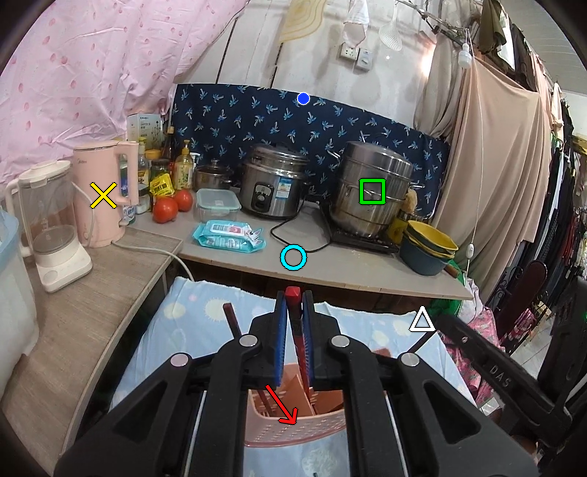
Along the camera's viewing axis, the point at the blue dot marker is 87.3 cm out.
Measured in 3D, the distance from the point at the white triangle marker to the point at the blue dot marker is 98.0 cm.
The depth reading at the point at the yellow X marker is 36.5 cm.
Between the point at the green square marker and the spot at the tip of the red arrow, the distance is 69.1 cm.
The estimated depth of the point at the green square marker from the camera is 70.8 cm.
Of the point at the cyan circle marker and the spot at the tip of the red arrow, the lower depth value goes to the spot at the tip of the red arrow.
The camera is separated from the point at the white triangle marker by 55.9 cm.
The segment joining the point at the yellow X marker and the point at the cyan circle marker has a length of 53.5 cm.
